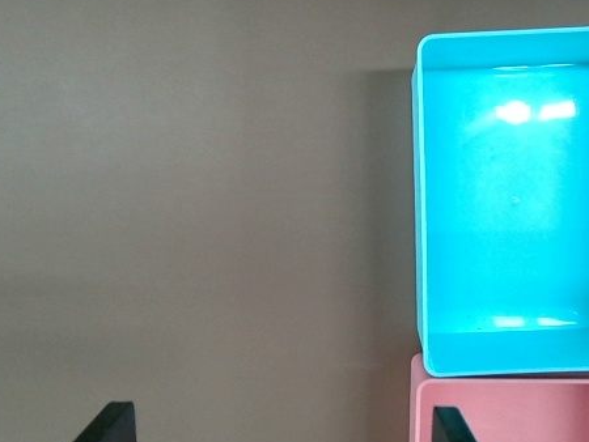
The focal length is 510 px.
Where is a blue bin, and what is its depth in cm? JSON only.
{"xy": [549, 130], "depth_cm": 55.6}
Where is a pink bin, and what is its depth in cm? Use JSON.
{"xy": [587, 433], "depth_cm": 58.8}
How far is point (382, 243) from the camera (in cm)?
57.4
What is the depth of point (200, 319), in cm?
59.0
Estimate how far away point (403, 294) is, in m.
0.580
